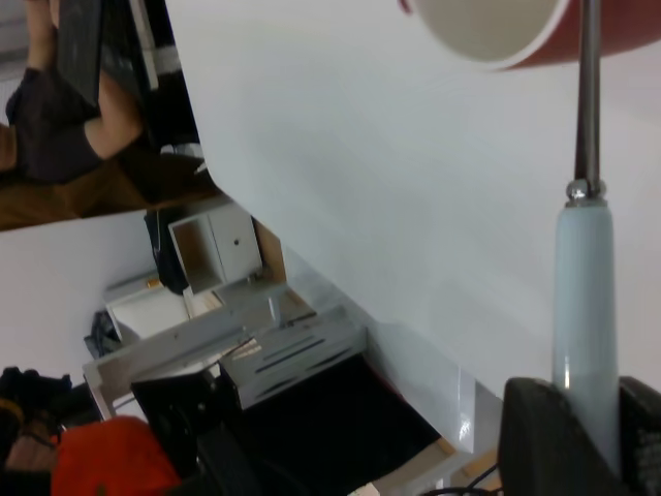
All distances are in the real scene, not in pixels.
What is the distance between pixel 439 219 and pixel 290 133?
0.649 feet

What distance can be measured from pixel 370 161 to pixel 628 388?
341 millimetres

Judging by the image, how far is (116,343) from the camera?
11.560ft

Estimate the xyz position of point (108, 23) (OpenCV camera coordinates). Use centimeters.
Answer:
(-38.0, -40.6, 111.4)

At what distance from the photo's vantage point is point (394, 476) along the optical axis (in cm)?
123.8

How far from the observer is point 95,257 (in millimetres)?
3232

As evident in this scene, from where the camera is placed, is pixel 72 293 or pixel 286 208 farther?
pixel 72 293

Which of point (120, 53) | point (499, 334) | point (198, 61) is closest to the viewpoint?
point (499, 334)

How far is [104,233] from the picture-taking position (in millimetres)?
3187

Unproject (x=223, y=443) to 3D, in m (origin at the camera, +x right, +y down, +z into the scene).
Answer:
(-0.095, 0.177, 0.589)

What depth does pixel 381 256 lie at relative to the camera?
484 millimetres

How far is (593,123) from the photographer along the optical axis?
0.129 metres

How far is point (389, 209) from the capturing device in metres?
0.446

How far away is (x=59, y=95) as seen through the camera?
1.369 metres

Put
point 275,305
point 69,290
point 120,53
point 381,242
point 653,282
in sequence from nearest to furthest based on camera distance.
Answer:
1. point 653,282
2. point 381,242
3. point 120,53
4. point 275,305
5. point 69,290

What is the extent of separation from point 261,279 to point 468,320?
281.4cm

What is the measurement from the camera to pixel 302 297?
1.524m

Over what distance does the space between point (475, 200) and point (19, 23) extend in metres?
2.141

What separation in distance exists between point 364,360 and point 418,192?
0.955 m

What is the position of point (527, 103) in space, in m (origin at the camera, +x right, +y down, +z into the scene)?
(0.096, -0.071, 0.300)

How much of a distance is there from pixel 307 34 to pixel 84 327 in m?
3.275

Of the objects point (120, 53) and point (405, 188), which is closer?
point (405, 188)

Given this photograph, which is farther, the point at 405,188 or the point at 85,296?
the point at 85,296
